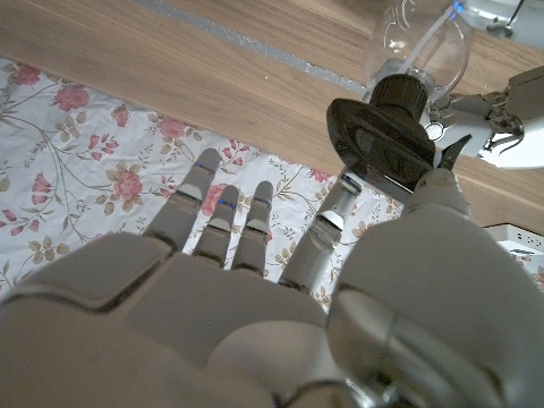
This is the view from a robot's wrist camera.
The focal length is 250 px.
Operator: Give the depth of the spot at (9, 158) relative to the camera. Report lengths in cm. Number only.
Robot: 47.6
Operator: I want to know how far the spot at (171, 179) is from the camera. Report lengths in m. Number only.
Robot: 0.559
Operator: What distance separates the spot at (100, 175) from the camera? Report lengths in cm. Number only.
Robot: 52.3
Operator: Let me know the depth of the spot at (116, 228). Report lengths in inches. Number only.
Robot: 20.1
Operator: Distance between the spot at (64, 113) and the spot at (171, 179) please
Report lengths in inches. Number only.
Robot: 9.6
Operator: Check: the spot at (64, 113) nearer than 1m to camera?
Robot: yes
